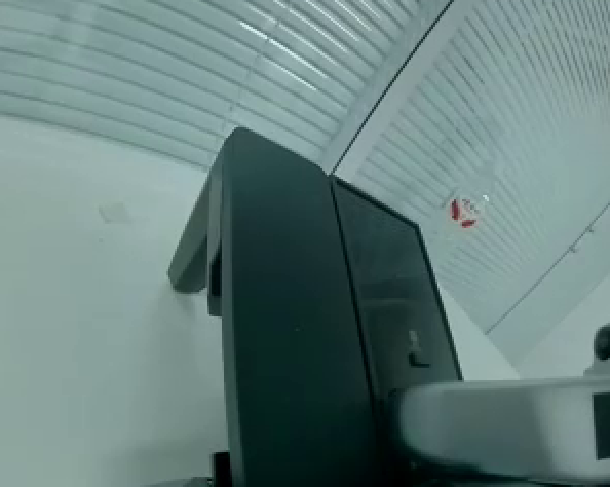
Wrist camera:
Estimate the distance that separates the point located at <311, 463> and point <321, 247>. [cm] Around 8.0 cm
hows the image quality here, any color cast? It's a bit soft and grainy, with a cool greenish tint.
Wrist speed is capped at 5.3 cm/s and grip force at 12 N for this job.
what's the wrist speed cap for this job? The wrist speed cap is 5.3 cm/s.
depth of the point located at <311, 463>
[cm] Around 7.9 cm
So how far away from us is point <101, 261> in this picture? [cm] Around 18.5 cm
Can you tell if point <183, 114> is more than 17 cm away from the camera? Answer yes or no. Yes
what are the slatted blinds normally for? blocking or controlling light
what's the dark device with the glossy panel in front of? a white wall and slatted blinds
